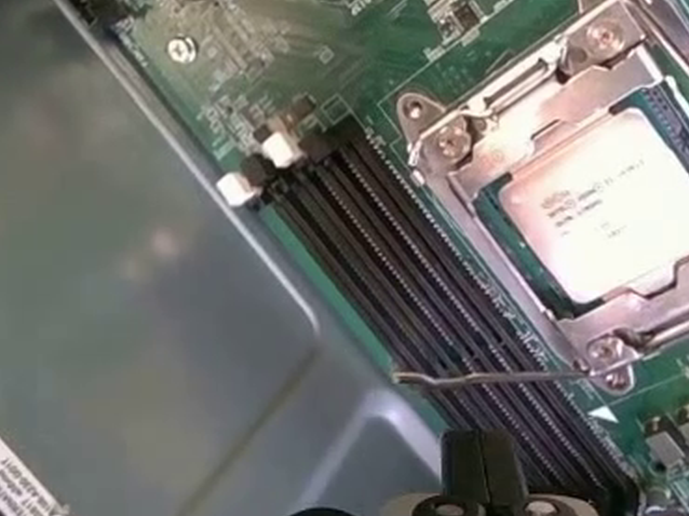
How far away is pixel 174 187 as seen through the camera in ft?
0.70

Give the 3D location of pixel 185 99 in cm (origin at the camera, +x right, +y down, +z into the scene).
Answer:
(-4.6, -4.7, 21.9)

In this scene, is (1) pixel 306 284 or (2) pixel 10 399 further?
(1) pixel 306 284

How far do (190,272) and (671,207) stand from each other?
0.408 feet

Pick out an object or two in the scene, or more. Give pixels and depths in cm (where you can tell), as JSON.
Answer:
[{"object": "cpu", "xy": [611, 205], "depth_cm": 17.2}, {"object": "latch wire", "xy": [472, 377]}]

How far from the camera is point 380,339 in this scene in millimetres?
225

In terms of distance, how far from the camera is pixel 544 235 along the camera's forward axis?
7.18 inches

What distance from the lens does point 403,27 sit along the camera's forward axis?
18.2 cm

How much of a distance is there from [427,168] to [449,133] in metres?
0.01

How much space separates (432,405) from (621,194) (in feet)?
0.31

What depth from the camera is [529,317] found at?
0.662ft

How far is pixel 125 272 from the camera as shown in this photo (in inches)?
7.37

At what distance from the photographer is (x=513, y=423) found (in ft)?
0.73

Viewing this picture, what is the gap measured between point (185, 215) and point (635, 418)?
0.462 ft

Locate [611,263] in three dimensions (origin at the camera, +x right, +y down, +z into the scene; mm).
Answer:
(67, 1, 178)

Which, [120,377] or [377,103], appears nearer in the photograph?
[120,377]

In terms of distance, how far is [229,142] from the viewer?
8.66 inches

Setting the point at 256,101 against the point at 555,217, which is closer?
the point at 555,217
